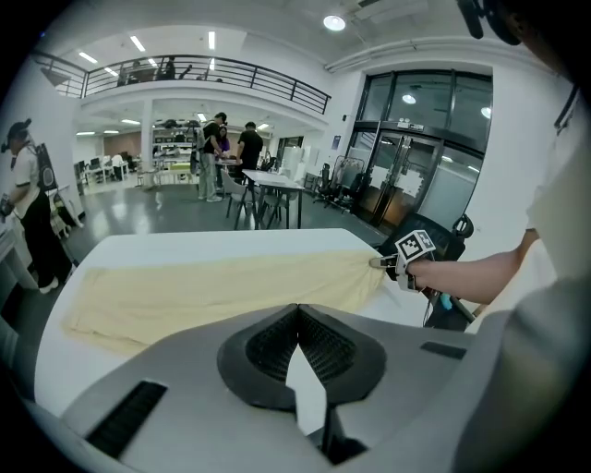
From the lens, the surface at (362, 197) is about 3.81 meters away.
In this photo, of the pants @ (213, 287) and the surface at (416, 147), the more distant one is the surface at (416, 147).
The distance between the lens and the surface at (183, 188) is 3.06 meters.
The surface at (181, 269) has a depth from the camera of 0.31 meters.
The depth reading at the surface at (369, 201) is 3.62 meters.
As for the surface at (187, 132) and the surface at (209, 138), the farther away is the surface at (187, 132).
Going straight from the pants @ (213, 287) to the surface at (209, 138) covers 3.05 meters.
